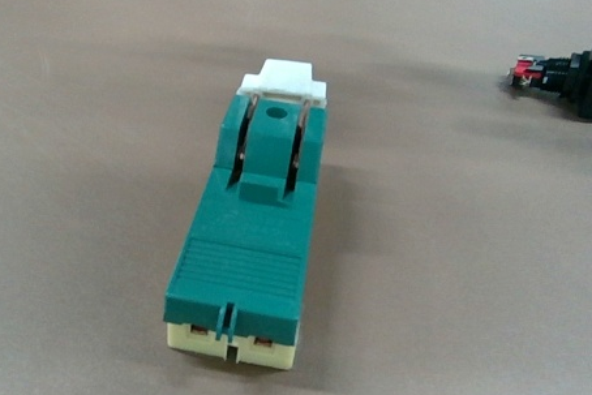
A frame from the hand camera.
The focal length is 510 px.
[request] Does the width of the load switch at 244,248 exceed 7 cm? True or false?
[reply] False.
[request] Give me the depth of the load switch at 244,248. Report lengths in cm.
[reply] Around 17.5 cm.
